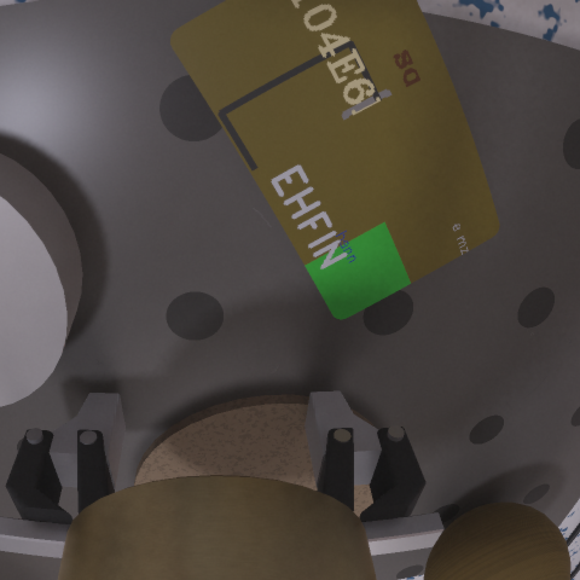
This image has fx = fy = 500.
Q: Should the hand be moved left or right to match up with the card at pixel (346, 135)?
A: Right, I think.
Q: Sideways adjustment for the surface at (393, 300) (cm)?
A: It comes to 5.0 centimeters right.
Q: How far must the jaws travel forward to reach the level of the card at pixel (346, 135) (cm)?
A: 0.7 centimeters more.
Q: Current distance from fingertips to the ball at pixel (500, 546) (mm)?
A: About 124 millimeters.
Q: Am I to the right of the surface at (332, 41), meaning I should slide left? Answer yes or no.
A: No.
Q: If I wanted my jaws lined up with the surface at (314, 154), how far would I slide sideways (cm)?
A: It comes to 2.4 centimeters right.
